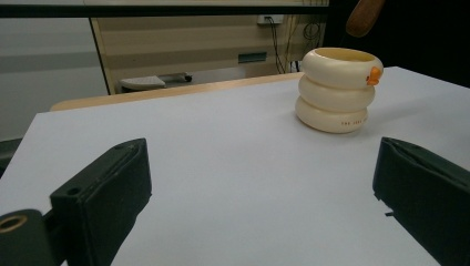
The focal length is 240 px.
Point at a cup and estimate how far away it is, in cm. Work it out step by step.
Pixel: (337, 90)
Endpoints: (298, 84), (374, 96)
Span in pixels = √((374 − 298)² + (96 − 84)²) = 77 px
Actual span ≈ 9.8 cm
Depth = focal length × actual span ÷ span in pixels = 240 × 9.8 ÷ 77 = 30.5 cm
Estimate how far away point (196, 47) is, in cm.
143.9
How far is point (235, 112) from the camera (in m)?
0.384
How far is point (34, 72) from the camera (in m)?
1.124
